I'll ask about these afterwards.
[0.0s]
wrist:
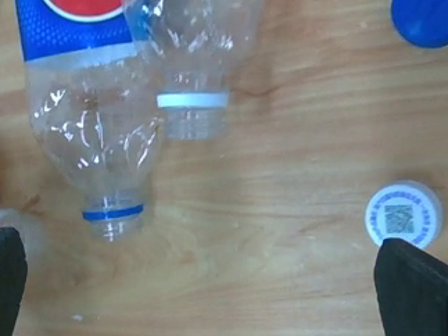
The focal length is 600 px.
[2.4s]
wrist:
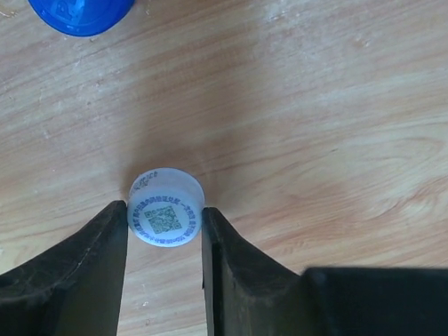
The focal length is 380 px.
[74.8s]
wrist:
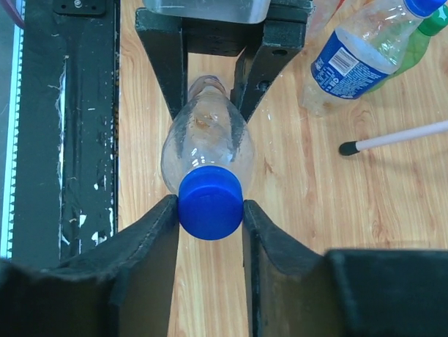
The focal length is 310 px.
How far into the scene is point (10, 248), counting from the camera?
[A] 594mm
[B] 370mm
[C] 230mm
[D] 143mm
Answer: B
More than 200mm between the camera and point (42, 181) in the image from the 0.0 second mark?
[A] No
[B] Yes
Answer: B
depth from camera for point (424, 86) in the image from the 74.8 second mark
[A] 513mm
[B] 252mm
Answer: A
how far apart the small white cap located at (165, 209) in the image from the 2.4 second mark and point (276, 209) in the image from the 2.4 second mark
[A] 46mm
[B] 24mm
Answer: A
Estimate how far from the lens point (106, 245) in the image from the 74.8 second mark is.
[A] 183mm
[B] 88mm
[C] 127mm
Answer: B
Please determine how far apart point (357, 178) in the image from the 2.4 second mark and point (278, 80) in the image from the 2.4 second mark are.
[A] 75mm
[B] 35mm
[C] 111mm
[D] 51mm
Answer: D
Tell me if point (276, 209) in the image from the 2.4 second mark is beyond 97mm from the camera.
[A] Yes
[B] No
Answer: A
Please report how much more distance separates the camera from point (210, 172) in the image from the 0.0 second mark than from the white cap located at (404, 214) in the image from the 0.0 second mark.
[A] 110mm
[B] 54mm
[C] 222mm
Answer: B
